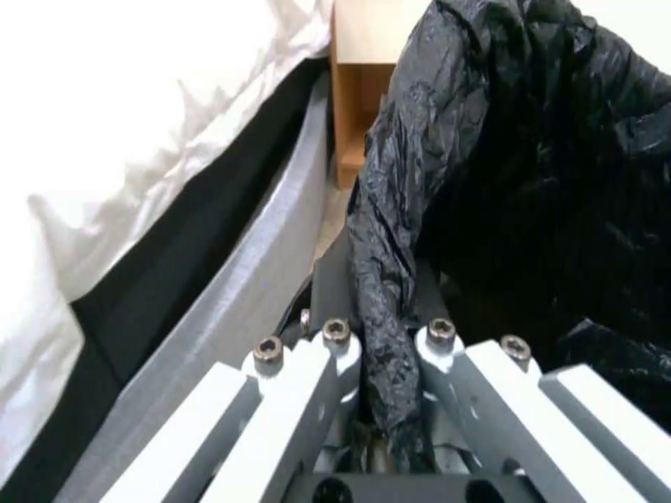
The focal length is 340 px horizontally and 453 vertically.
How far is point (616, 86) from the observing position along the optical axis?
150 millimetres

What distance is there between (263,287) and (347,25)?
50.7cm

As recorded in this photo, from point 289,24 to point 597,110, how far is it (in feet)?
1.73

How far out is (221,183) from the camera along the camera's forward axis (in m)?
0.53

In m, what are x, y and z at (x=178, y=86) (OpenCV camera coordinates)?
(-0.169, -0.132, 0.361)

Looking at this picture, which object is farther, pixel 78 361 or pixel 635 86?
pixel 78 361

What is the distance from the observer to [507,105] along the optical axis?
0.500 ft

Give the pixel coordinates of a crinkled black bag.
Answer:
(531, 160)

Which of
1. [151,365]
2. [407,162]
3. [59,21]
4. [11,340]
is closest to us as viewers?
[407,162]

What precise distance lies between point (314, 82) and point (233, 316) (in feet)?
1.97

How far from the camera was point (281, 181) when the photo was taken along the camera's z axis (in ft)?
2.25

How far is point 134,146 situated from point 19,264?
0.13m

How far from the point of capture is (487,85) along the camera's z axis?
0.468 ft

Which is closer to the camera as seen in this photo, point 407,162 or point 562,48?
point 407,162

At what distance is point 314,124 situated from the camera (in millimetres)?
862

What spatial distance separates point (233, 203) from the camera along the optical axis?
1.861 ft

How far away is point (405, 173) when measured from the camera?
0.398 feet

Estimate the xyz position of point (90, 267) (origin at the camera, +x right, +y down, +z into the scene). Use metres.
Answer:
(-0.215, 0.011, 0.293)
